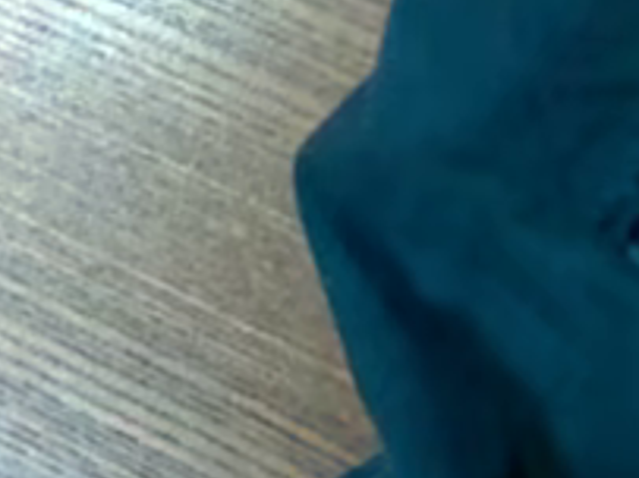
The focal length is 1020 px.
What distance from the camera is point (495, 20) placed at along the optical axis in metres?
0.134

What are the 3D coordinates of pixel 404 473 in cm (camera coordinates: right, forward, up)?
(1.1, 12.5, -2.8)

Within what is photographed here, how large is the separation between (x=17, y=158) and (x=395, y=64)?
0.177 feet

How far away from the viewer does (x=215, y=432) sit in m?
0.140

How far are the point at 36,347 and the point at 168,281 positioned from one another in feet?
0.065

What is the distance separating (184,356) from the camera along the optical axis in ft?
0.465

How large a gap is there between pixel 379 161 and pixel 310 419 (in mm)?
35

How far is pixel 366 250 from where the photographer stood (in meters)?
0.137

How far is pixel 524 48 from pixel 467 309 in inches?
1.41

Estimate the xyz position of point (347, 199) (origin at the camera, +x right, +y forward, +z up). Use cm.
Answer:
(0.4, 13.8, 0.5)

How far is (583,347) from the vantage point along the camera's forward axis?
133 millimetres

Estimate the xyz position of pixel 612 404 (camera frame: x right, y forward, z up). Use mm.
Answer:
(39, 132, -22)

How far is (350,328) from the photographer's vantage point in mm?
134

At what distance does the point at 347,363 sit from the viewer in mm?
135

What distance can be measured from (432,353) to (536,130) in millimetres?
33

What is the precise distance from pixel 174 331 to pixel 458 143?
0.046 meters

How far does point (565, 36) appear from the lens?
0.134 metres

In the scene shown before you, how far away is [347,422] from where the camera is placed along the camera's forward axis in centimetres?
13.7
